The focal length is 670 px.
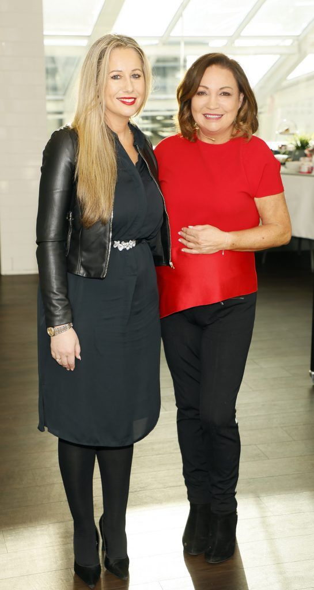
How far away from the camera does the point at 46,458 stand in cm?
280

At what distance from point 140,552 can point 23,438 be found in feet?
3.44

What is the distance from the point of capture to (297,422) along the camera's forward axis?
3150 mm

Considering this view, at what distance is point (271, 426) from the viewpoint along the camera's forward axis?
311 centimetres

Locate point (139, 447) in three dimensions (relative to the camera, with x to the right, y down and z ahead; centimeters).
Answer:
(-8, 66, 291)

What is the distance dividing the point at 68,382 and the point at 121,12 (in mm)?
6293

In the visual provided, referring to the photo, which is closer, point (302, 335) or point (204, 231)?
point (204, 231)

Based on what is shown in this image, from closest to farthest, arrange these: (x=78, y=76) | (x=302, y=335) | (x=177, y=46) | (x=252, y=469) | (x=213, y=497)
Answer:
(x=78, y=76) → (x=213, y=497) → (x=252, y=469) → (x=302, y=335) → (x=177, y=46)

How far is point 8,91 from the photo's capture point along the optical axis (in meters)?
6.19

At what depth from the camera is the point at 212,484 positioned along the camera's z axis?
208 centimetres

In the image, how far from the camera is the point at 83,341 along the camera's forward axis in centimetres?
181

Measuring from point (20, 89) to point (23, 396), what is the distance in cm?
368

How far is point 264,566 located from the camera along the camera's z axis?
205 centimetres

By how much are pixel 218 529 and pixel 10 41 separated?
5.29 meters

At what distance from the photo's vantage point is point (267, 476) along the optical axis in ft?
8.64

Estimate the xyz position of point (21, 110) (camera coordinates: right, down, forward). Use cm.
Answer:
(-127, -173, 627)

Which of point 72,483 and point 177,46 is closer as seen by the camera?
point 72,483

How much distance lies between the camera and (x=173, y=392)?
11.8ft

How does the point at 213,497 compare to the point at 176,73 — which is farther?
the point at 176,73

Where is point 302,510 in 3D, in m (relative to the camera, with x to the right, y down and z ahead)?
(0.52, 0.77, 2.38)

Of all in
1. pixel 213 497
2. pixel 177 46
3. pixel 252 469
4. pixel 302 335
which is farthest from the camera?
pixel 177 46

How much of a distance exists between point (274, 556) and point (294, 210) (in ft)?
12.3

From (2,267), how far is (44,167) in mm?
5050
